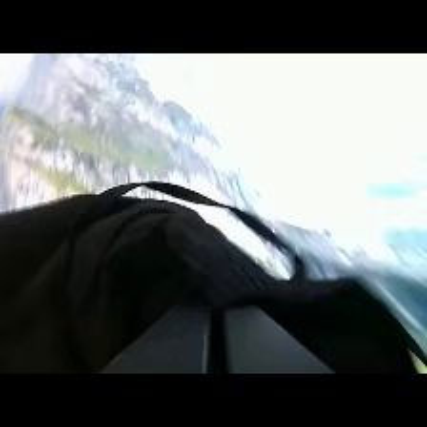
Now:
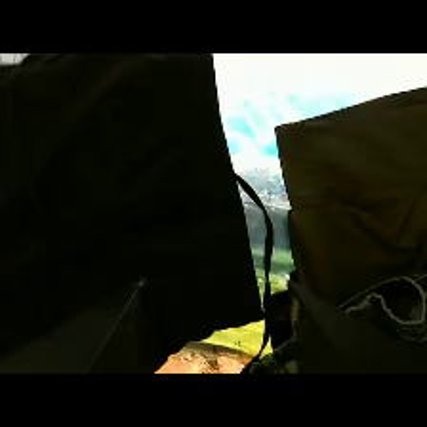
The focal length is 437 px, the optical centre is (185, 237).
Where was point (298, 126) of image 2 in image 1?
out of view
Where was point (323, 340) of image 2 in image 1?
on the gripper
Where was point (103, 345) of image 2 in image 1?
on the gripper
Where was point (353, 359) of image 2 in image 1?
on the gripper
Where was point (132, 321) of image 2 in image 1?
on the gripper
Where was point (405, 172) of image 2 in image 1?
out of view
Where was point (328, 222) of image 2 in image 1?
out of view
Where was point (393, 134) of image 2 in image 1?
out of view
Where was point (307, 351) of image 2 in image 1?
on the gripper
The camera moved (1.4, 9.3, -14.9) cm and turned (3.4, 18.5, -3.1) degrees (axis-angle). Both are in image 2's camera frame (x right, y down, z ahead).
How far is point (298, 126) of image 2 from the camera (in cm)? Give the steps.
Match in image 1: out of view, so can't triangulate
Depth by eye ≈ 42.2 cm
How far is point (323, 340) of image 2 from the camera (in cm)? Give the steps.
Match in image 1: it moves with the camera, so can't triangulate
Depth by eye ≈ 12.9 cm
